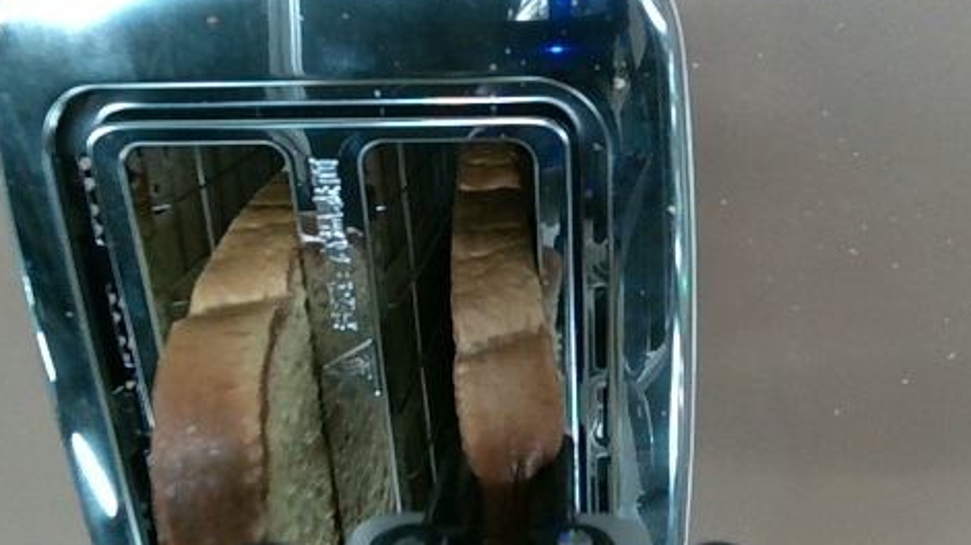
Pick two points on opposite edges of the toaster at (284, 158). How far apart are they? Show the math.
Actual span ≈ 14.8 cm
Endpoints: (4, 183), (687, 123)
Span in the image = √((687 − 4)² + (183 − 123)²) = 686 px
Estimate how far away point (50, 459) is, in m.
0.42
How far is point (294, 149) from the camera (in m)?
0.17
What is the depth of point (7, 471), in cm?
42.6
